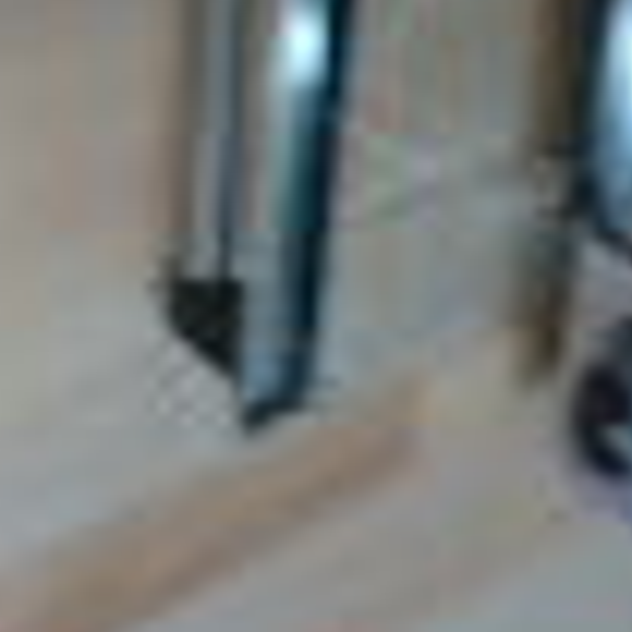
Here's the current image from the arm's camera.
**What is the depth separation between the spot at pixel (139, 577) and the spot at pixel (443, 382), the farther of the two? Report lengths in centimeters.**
~8.4 centimetres

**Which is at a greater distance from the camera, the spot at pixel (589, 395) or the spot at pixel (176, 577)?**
The spot at pixel (589, 395)

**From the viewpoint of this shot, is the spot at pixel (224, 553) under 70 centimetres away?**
Yes

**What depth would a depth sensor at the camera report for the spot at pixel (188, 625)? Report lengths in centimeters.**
~47.3 centimetres

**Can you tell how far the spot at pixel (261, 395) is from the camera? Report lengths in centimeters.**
~41.2 centimetres

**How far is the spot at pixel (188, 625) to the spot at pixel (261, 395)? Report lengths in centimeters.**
~8.8 centimetres

